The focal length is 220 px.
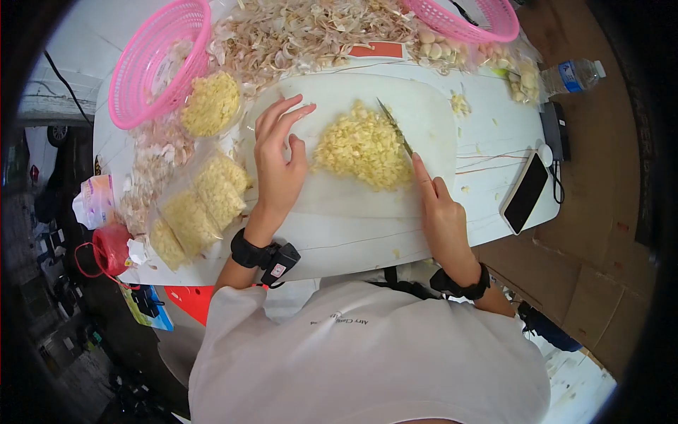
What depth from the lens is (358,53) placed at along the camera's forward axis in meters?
0.260

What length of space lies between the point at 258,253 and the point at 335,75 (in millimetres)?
277

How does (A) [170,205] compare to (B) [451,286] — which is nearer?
(A) [170,205]

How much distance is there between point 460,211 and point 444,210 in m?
0.030

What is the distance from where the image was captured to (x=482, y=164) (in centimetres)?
29.8

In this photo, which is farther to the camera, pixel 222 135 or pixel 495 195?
pixel 495 195

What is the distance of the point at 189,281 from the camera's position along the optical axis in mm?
343

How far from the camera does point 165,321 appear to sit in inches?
27.31

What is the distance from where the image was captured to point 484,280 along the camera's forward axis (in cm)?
25.0

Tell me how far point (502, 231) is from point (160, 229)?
615 millimetres

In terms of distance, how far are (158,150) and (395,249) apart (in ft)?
1.412

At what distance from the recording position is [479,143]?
291mm

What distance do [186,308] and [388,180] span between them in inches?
31.30

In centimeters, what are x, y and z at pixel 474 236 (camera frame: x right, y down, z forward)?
(24.7, 4.2, 31.8)

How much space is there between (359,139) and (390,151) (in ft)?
0.155

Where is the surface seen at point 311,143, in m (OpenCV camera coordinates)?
(-0.032, -0.098, 0.297)

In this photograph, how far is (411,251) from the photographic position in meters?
0.325

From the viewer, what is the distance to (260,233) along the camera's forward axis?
26.3 cm

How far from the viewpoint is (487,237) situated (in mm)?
320

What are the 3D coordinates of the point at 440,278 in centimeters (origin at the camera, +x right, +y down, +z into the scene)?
(17.0, 10.6, 30.2)
